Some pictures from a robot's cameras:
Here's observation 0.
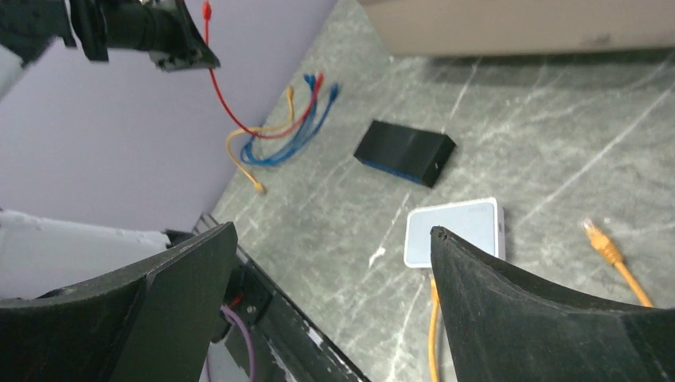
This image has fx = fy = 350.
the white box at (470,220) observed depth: 358 millimeters
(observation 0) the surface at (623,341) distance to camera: 49 millimeters
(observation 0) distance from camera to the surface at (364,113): 593 millimeters
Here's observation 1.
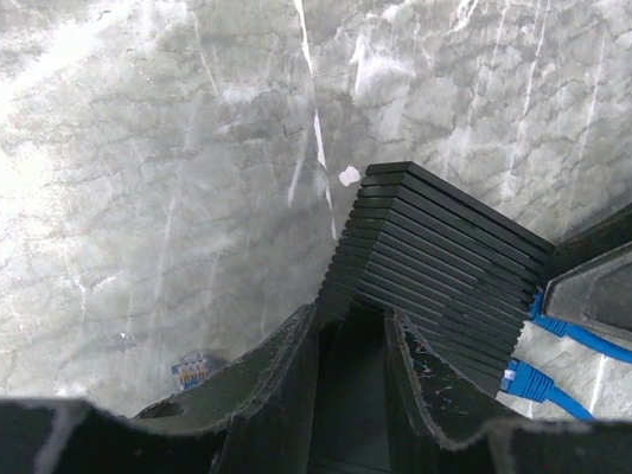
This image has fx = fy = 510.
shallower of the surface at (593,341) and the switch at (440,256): the switch at (440,256)
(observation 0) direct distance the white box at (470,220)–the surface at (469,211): 10 millimeters
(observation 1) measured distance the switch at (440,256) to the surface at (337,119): 56 millimeters
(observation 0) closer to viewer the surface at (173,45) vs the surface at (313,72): the surface at (173,45)
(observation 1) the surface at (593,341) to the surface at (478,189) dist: 87 millimeters
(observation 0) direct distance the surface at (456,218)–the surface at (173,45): 431 millimeters
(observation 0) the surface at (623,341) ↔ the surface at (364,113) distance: 566 millimeters
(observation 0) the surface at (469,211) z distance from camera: 363 millimeters
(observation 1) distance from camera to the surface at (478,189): 189 millimeters
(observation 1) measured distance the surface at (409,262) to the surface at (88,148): 94 millimeters
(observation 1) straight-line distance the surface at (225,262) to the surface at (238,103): 48 millimeters
